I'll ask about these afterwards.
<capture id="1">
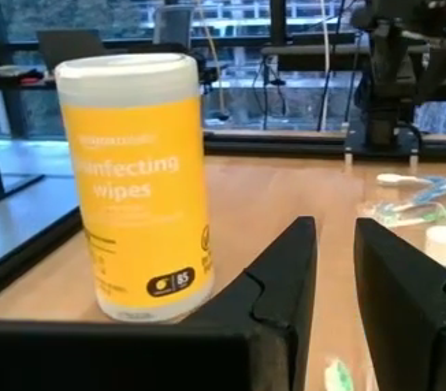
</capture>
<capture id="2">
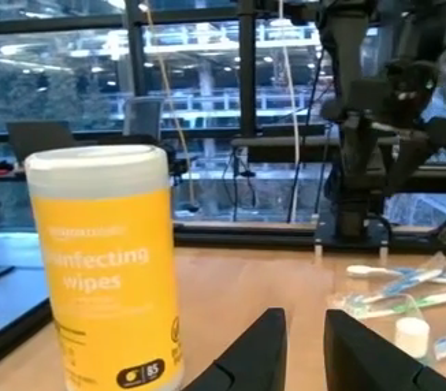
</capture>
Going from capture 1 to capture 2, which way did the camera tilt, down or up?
up
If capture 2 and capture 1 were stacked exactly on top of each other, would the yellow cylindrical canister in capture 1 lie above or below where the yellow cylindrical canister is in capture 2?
above
